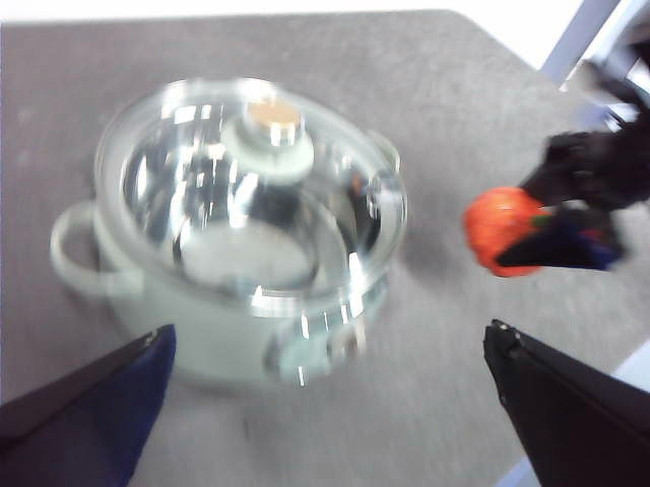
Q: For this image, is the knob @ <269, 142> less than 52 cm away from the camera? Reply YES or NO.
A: YES
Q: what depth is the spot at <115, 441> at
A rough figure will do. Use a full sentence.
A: In camera coordinates, the spot at <115, 441> has a depth of 10 cm.
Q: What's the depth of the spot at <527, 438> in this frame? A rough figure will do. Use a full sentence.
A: From the viewpoint of this photo, the spot at <527, 438> is 11 cm away.
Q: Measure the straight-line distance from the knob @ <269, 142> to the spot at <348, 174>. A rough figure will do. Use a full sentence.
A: Measured point to point, the knob @ <269, 142> and the spot at <348, 174> are 12 cm apart.
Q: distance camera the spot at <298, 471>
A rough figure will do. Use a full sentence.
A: The spot at <298, 471> appears at a camera distance of 37 cm.
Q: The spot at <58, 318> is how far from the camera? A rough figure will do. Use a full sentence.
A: The distance between the lens and the spot at <58, 318> is 40 cm.
